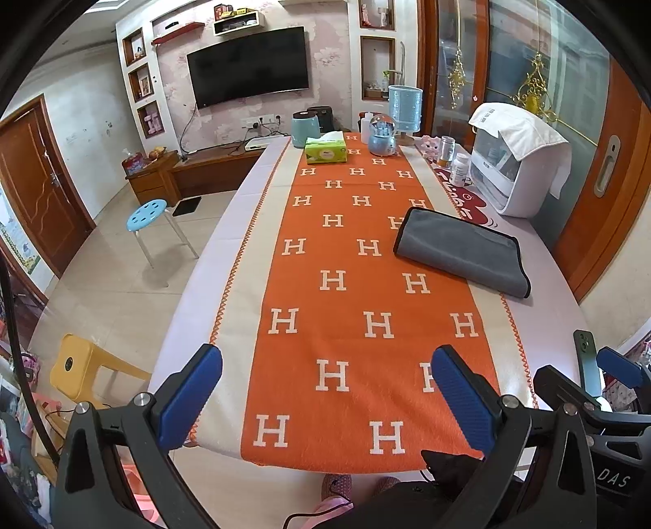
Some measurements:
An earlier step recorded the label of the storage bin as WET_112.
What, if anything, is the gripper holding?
Nothing; the jaws are empty.
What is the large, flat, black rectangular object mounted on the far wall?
It is a television.
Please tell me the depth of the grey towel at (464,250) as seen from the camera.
Its depth is about 453 mm.
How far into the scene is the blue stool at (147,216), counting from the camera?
Approximately 1208 mm.
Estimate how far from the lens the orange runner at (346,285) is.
The depth is 431 mm.
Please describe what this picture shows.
The picture shows a wide-angle view of a home interior in which a long table with a patterned cover and various items on it stands before a wall-mounted screen, with black and blue gripper jaws in the foreground.
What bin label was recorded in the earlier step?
WET_112
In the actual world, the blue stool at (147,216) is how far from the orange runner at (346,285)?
Just about 1405 mm.
